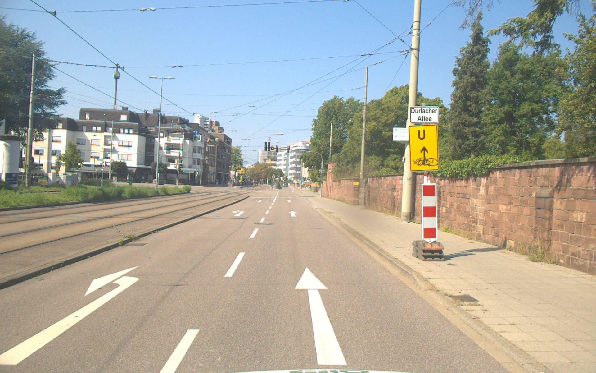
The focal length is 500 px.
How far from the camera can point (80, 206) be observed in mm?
25035

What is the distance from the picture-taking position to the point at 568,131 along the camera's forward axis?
2255 cm

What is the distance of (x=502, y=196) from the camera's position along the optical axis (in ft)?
40.4

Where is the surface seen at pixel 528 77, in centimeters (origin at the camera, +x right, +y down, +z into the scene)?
(2395, -1073, 5322)

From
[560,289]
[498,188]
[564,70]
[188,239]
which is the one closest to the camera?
[560,289]

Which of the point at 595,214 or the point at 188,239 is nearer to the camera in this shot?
the point at 595,214

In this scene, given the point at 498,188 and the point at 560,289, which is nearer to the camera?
the point at 560,289

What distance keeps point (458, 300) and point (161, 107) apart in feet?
141

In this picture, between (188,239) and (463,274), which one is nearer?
(463,274)

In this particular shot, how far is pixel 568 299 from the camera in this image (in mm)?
6543

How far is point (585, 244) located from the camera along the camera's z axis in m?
8.87

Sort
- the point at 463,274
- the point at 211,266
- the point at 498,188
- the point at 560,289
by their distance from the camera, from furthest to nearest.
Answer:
1. the point at 498,188
2. the point at 211,266
3. the point at 463,274
4. the point at 560,289

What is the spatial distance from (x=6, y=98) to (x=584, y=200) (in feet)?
118

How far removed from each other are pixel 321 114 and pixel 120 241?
206 ft

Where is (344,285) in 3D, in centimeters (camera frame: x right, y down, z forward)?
(62, 146, 754)

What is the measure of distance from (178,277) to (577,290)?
5950mm

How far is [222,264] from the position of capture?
937cm

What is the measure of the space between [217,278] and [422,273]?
3306 millimetres

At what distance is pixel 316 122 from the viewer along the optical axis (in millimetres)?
76901

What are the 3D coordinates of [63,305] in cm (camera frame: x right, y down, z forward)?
(-293, 142, 614)

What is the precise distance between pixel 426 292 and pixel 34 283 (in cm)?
573

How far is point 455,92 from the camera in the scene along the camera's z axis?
104 ft

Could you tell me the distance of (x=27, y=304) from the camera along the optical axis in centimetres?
622
